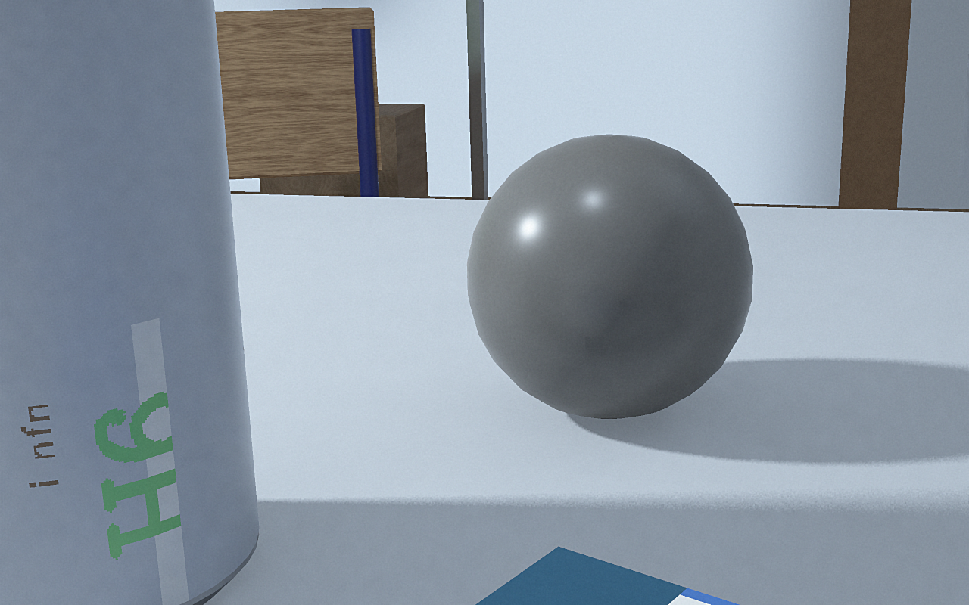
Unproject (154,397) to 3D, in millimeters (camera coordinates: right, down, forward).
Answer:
(-44, 13, 158)

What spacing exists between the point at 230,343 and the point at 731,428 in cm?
10.9

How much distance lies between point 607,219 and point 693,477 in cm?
4.9

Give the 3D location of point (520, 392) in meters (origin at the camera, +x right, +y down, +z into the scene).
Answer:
(0.008, 0.019, 0.259)

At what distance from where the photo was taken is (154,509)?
0.528 ft

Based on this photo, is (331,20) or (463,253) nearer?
(463,253)

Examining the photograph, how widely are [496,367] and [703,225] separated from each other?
0.074 meters

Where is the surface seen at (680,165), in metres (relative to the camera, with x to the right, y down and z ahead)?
(0.037, -0.026, 0.224)

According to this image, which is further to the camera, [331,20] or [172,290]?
[331,20]

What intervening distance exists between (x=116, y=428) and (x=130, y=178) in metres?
0.033

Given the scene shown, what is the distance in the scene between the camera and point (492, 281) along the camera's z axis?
22.3 centimetres

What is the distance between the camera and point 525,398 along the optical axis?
0.255 metres

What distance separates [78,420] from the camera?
15.2 centimetres

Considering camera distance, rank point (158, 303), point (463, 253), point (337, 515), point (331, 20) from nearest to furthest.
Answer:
point (158, 303) → point (337, 515) → point (463, 253) → point (331, 20)

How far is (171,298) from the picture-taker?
0.157 m

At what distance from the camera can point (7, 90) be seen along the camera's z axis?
140mm

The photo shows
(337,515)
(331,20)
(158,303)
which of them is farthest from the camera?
(331,20)

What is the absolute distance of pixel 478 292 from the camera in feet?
0.751

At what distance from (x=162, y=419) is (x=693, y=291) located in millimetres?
99

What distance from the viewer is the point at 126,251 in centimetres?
15.1

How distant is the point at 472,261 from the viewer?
0.232m

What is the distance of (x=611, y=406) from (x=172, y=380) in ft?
0.307

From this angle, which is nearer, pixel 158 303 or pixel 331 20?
pixel 158 303
